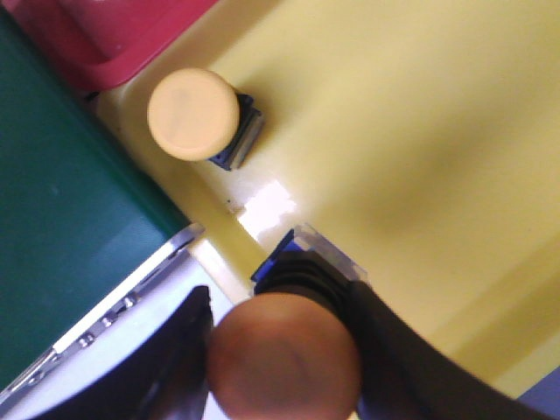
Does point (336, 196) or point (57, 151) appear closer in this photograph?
point (57, 151)

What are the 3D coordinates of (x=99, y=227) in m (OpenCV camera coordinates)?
(-0.080, 0.012, 0.189)

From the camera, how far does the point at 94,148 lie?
0.623ft

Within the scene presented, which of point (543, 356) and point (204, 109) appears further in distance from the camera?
point (543, 356)

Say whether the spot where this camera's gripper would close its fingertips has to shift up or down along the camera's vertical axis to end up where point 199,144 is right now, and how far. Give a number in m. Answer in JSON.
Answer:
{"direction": "up", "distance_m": 0.055}

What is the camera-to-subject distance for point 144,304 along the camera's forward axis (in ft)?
0.84

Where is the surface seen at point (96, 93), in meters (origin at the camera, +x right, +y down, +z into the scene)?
(-0.097, -0.056, 0.225)

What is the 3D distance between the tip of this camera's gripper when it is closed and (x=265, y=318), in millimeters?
29

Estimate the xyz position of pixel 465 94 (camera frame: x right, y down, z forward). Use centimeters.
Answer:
(10.1, -5.9, 24.1)

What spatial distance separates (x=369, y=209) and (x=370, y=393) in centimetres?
16.0

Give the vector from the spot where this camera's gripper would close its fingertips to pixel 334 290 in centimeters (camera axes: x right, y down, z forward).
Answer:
(1.3, -0.7, 0.0)

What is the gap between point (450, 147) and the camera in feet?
0.79

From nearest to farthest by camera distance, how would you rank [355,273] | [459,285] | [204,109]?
[355,273] < [204,109] < [459,285]

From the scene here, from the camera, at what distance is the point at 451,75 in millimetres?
242

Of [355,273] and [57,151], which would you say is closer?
[355,273]

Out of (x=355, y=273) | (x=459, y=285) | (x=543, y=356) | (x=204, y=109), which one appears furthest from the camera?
(x=459, y=285)

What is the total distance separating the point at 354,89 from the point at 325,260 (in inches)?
5.60

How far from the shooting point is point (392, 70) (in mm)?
247

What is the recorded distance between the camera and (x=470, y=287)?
23.8 centimetres

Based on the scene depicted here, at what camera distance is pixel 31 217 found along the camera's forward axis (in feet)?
0.64

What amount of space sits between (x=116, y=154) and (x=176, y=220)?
4.0 centimetres

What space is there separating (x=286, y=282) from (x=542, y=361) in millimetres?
168

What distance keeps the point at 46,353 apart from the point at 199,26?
0.17 m

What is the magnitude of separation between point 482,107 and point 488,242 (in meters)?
0.07

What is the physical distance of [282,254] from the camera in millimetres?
135

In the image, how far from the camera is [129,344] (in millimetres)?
259

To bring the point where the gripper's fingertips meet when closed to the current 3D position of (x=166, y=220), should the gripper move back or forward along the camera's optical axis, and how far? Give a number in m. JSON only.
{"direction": "forward", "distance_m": 0.067}
